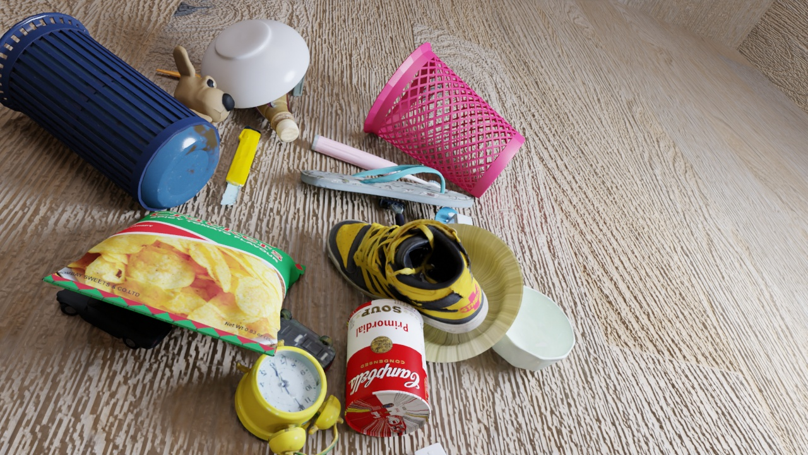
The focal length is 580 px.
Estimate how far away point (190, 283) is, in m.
0.556
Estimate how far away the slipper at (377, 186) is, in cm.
88.1
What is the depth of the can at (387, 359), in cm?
61.7
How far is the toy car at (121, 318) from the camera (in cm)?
57.9
